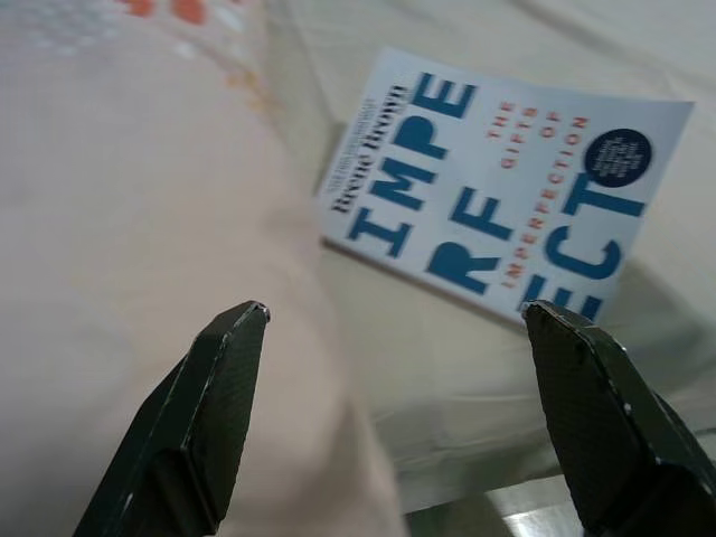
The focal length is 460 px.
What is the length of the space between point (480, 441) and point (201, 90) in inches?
11.20

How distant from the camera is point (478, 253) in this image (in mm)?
293

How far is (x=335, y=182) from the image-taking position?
12.92 inches

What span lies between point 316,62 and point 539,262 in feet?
0.98

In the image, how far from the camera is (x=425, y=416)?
0.897 feet

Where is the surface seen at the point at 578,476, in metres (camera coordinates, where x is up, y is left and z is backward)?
(-0.037, -0.040, -0.082)

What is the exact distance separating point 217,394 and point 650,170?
10.91 inches

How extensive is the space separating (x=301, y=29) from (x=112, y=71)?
11.19 inches

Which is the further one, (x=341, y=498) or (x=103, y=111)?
(x=103, y=111)

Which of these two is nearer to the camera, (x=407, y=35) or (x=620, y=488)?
(x=620, y=488)

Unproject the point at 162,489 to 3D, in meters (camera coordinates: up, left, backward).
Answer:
(-0.032, 0.029, -0.066)

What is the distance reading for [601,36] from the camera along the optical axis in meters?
0.44

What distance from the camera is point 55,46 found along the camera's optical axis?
0.25m

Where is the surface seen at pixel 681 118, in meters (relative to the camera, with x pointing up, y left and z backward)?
(0.086, -0.181, -0.255)

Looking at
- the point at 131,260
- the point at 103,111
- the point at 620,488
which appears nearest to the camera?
the point at 620,488

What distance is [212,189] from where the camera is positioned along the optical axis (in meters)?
0.23

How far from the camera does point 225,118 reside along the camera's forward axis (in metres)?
0.27

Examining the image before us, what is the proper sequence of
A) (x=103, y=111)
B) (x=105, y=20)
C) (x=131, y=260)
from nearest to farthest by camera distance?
1. (x=131, y=260)
2. (x=103, y=111)
3. (x=105, y=20)

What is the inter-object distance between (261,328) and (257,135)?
0.654 feet

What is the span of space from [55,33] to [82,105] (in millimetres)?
69

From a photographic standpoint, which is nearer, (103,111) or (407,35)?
(103,111)

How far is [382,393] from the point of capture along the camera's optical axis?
271 mm

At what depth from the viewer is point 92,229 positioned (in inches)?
7.34
